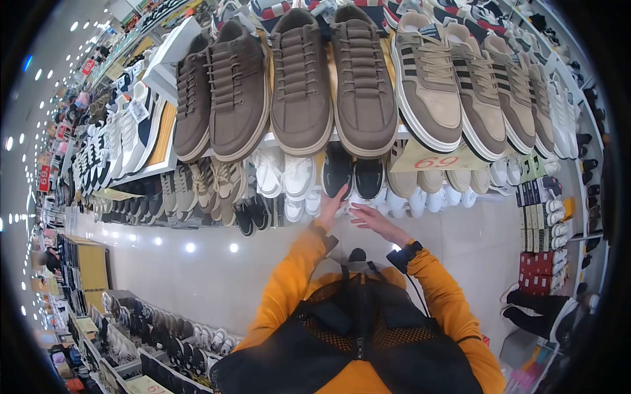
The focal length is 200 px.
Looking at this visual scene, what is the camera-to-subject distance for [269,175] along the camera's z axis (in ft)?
2.16

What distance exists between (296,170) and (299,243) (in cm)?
24.4

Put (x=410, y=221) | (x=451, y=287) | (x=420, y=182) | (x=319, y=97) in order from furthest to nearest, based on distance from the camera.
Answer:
(x=410, y=221)
(x=420, y=182)
(x=451, y=287)
(x=319, y=97)

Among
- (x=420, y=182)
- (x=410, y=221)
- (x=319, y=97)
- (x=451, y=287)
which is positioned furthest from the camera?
(x=410, y=221)

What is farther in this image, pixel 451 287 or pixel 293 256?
pixel 293 256

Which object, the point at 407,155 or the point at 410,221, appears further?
the point at 410,221

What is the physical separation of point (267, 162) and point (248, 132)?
352 millimetres

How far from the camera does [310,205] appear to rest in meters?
1.04

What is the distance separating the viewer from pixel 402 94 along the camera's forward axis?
0.27 metres

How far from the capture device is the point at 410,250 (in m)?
0.42

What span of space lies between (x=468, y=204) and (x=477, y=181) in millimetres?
438

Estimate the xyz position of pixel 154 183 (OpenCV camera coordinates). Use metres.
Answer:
(-0.719, -0.054, 0.747)

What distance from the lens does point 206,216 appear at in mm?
1119

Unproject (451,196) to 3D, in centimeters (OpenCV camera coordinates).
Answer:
(75.3, 1.1, 87.0)

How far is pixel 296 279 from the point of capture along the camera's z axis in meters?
0.43

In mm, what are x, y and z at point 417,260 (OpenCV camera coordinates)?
(247, 150, 395)

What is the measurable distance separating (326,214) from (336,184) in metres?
0.11

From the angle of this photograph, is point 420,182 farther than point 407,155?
Yes

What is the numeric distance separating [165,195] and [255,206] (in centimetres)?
48.3

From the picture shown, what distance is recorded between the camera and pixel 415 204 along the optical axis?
0.93 metres

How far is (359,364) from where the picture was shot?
18.8cm

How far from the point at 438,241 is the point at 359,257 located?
2.017 feet

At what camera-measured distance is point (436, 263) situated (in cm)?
36.6
